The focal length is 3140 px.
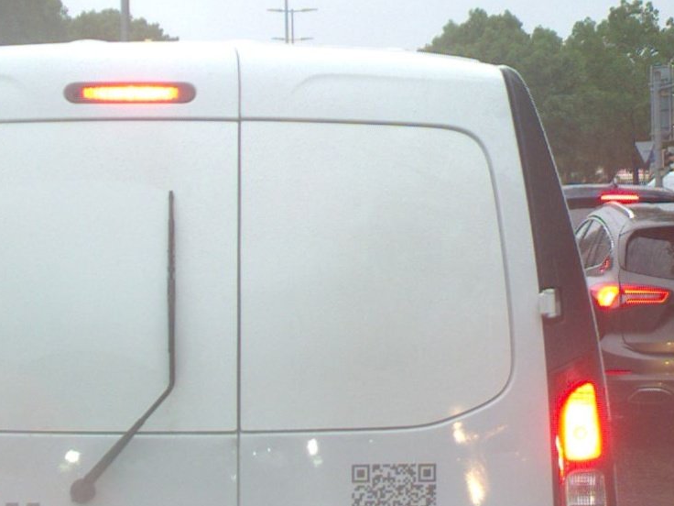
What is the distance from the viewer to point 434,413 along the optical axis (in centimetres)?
551

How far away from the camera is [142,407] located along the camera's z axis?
548cm

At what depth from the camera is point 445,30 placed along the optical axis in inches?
216

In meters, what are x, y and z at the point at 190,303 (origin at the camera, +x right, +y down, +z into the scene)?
(-0.26, 0.09, 5.51)

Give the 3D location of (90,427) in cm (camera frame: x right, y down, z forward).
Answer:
(-43, 30, 549)

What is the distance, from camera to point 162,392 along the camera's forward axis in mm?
5483

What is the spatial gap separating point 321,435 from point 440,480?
222 mm

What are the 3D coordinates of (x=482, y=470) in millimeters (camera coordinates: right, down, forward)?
(255, 380, 5520)

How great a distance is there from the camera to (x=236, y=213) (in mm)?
5498

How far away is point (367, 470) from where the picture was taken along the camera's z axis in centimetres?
549

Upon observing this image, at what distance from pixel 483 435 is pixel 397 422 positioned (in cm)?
15

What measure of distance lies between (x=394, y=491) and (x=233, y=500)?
280 mm

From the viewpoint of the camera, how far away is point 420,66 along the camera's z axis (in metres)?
5.51

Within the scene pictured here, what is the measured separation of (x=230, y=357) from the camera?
5503mm

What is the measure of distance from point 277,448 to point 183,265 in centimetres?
36

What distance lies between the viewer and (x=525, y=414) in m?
5.53

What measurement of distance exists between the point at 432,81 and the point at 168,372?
29.3 inches

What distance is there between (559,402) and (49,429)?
2.94ft
